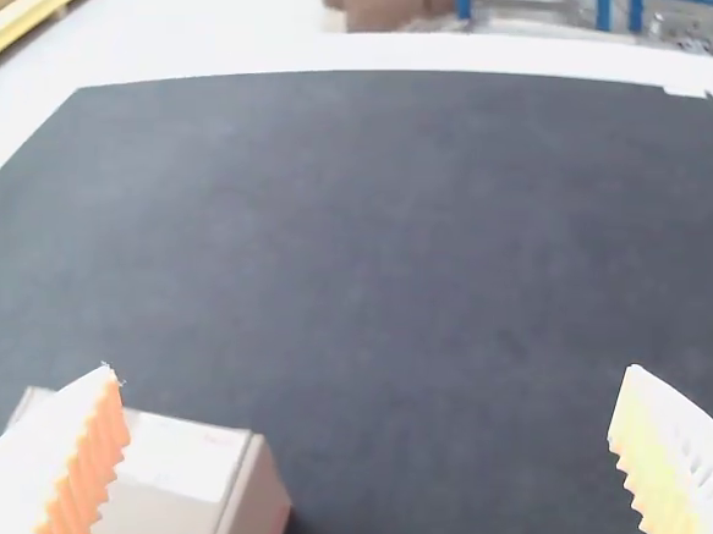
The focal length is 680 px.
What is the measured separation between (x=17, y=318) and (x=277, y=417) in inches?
12.00

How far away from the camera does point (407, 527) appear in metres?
0.400

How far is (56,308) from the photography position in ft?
1.944

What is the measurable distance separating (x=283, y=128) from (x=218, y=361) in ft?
1.195

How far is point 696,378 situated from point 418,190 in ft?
1.102

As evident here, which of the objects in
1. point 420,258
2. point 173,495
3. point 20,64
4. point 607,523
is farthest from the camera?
point 20,64

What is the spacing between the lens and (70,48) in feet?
11.045

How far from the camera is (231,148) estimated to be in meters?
0.776

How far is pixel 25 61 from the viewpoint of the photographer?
338.6cm

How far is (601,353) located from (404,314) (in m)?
0.162

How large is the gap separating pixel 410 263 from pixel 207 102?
1.471 feet

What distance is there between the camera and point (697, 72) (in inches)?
33.51

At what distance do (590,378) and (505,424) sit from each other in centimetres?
7.8

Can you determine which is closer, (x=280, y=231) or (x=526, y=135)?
(x=280, y=231)

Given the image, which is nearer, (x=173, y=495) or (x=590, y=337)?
(x=173, y=495)

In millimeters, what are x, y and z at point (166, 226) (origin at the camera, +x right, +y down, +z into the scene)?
(-195, -42, 671)

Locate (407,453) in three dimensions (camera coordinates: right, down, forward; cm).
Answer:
(3.5, 12.7, 44.3)

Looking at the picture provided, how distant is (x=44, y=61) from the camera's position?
3285mm

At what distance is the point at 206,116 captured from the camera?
851 millimetres

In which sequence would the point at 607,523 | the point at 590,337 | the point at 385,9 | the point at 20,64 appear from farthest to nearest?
the point at 20,64 > the point at 385,9 > the point at 590,337 > the point at 607,523

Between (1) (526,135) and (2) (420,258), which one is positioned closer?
(2) (420,258)

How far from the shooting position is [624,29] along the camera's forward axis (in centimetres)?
295.0

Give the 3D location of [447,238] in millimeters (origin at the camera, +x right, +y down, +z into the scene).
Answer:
(82, -26, 610)
